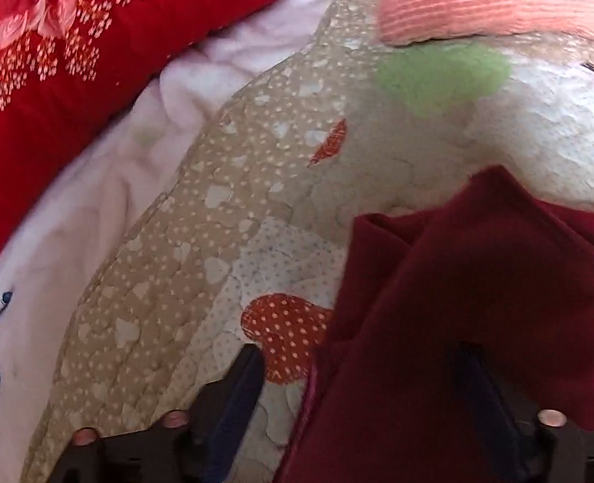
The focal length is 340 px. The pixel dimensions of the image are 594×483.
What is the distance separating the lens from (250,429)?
13.6 centimetres

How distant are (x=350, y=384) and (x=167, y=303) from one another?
11.5 cm

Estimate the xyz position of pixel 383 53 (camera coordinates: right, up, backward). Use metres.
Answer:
(0.056, 0.136, -0.211)

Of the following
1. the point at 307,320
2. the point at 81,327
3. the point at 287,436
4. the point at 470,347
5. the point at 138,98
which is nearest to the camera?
the point at 470,347

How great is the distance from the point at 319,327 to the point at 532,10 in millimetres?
248

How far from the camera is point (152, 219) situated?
0.662 ft

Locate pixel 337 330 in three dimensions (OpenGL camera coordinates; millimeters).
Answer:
(15, -34, -127)

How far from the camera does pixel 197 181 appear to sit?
0.21 m

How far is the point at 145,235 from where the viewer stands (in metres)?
0.20

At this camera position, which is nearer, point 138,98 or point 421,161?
point 421,161

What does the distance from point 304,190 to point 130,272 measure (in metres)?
0.12

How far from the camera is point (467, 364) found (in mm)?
88

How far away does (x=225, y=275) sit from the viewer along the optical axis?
173mm

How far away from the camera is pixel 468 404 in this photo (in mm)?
84

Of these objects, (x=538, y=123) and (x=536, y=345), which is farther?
(x=538, y=123)

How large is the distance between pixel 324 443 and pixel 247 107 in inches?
8.29

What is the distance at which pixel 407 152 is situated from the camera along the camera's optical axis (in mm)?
172

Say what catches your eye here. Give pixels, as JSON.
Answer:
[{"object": "long red bolster", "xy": [79, 54]}]
